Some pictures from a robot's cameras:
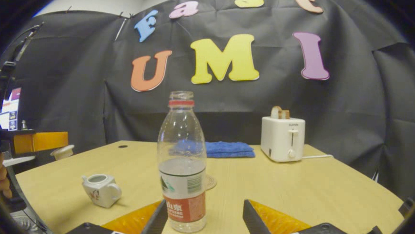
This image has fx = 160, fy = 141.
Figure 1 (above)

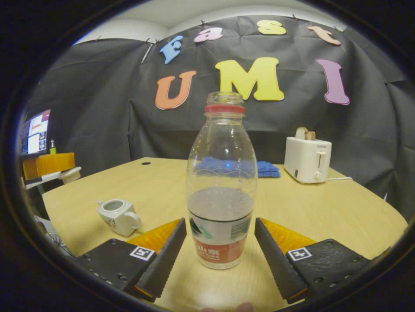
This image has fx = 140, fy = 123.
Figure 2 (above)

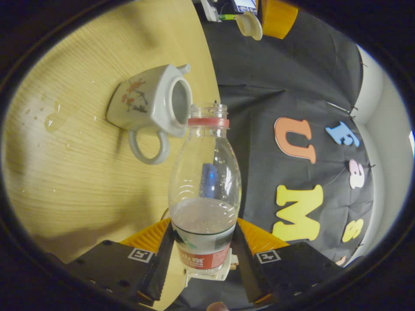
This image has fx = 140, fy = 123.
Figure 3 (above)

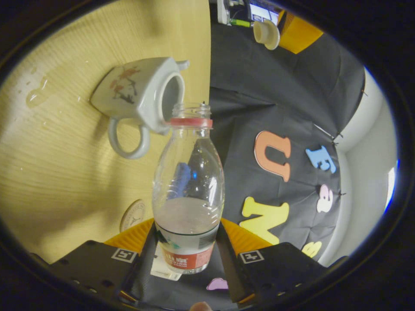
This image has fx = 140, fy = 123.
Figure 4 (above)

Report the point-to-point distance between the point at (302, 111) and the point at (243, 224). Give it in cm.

Around 112.9 cm.

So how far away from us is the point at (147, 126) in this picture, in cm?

10.2 cm.

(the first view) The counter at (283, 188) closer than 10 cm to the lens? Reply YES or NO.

NO

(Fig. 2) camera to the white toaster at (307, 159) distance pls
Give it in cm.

Its depth is about 36.2 cm.

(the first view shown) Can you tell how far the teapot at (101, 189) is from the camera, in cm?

Depth: 19.7 cm.

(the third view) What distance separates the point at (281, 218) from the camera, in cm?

The camera is 53.9 cm from the point at (281, 218).

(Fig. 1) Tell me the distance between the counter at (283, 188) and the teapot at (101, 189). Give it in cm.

Somewhere around 38.6 cm.

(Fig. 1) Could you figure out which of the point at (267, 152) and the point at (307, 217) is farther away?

The point at (267, 152) is the more distant one.

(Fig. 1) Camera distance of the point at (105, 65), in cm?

It's roughly 111.3 cm from the lens.

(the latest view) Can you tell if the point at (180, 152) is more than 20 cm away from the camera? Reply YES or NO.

NO

